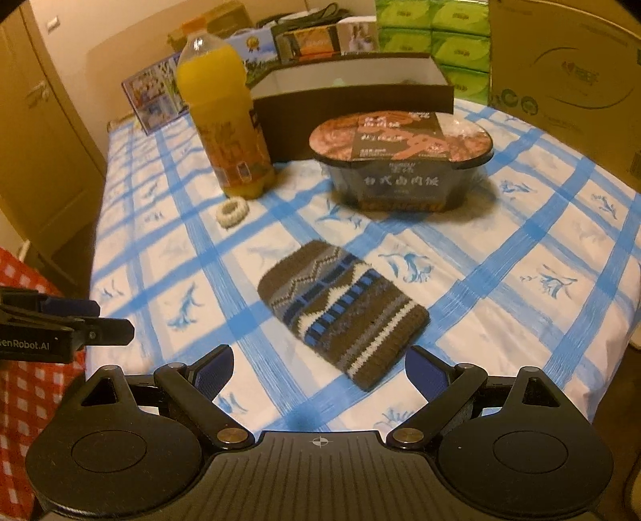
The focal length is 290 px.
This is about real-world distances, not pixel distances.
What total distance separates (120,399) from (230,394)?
7.85 inches

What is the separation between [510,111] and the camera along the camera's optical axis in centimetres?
45.7

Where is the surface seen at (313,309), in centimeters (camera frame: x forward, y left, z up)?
(26.3, 0.5, -2.8)

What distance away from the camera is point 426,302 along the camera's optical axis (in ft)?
0.872

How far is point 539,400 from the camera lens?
0.067 m

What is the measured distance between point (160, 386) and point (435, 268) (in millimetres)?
268

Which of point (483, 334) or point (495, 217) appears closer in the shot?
point (483, 334)

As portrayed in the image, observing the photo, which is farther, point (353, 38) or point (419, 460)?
point (353, 38)

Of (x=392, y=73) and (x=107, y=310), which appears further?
(x=392, y=73)

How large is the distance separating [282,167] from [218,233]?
15.7cm

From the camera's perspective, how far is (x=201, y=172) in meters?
0.513

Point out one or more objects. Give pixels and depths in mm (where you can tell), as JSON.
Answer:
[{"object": "brown knitted sock", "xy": [341, 309], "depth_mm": 255}, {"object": "big cardboard carton", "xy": [569, 79]}, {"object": "blue-checked tablecloth", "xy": [501, 289], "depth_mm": 254}, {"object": "open dark box", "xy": [353, 92], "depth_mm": 347}, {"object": "sealed instant-meal bowl", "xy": [403, 160], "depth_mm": 269}]

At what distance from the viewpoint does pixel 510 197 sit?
0.325 m

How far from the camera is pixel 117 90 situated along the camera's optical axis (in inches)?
45.23

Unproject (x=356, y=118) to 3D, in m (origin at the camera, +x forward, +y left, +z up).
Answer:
(0.340, -0.047, 0.201)

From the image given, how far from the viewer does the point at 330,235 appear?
1.125 feet

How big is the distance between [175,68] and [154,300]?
0.859 meters

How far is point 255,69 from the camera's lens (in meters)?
0.796
